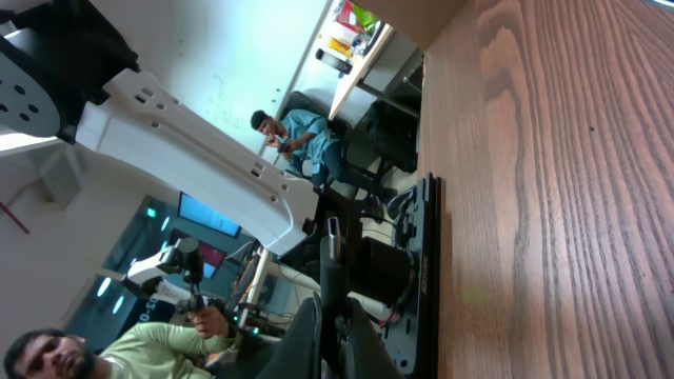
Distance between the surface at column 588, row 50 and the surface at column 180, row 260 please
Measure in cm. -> approximately 110.8 cm
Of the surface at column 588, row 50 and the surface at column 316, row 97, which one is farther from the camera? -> the surface at column 316, row 97
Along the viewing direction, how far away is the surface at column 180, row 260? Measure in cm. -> approximately 107.6 cm
